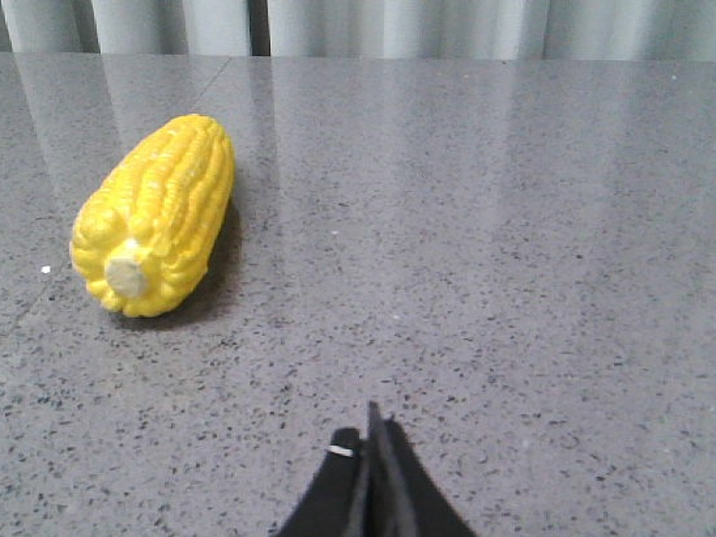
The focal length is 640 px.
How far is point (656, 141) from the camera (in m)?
0.442
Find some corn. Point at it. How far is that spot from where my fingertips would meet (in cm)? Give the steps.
Where the fingertips would meet: at (375, 475), depth: about 11.7 cm
Corn: at (156, 216), depth: about 23.4 cm
Forward = object depth - fingertip depth = 23.4 - 11.7 = 11.7 cm
Right of the fingertips: about -7.7 cm
Down from the fingertips: about -6.2 cm
Total distance = sqrt(forward^2 + right^2 + down^2) = sqrt(11.7^2 + (-7.7)^2 + (-6.2)^2) = 15.3 cm
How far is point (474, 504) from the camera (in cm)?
18.1
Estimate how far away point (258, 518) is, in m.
0.177
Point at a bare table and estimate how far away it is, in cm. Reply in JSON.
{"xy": [574, 261], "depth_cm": 29.9}
